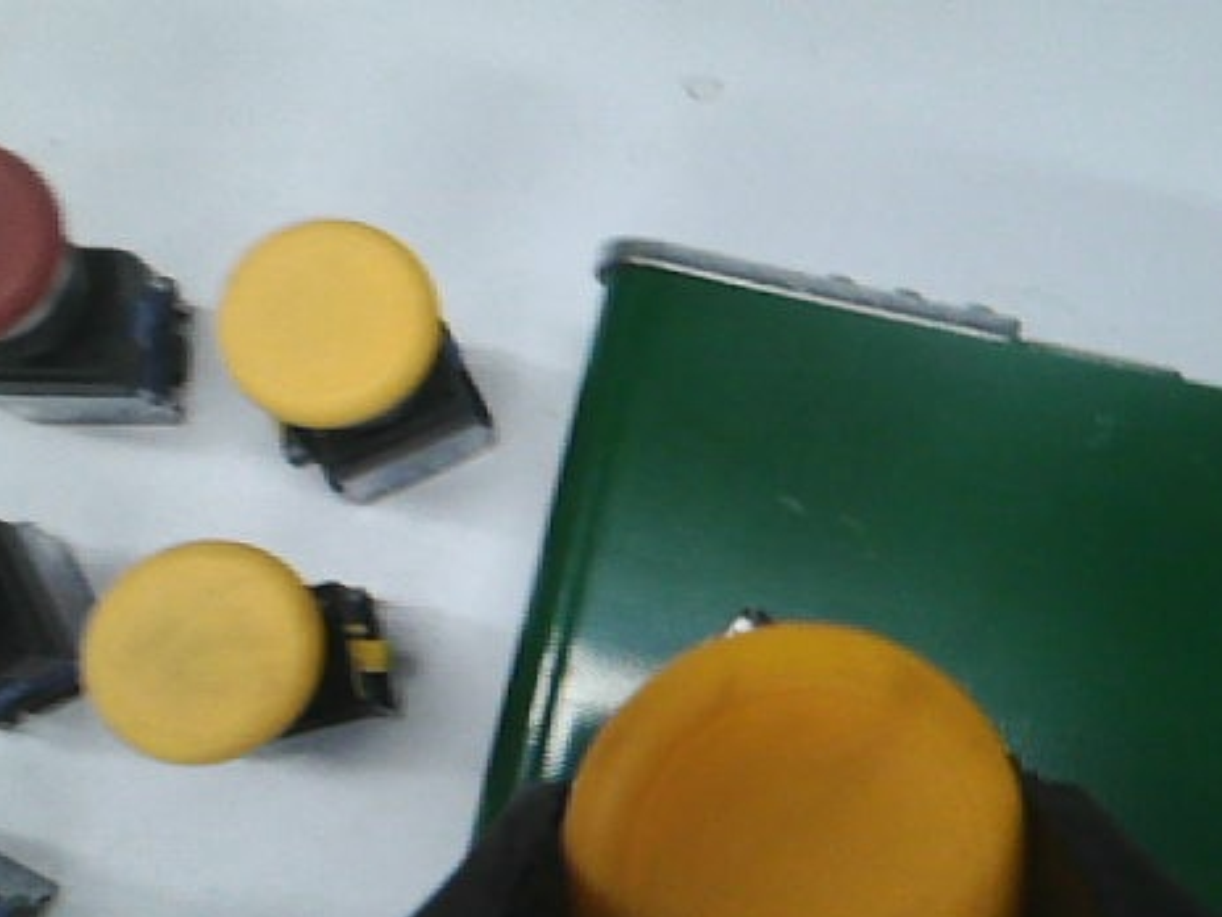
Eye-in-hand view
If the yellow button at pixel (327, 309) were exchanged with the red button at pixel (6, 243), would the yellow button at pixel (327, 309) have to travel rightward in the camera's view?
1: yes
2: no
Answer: 2
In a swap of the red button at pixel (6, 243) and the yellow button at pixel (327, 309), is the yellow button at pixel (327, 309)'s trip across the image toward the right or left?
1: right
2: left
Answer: 2
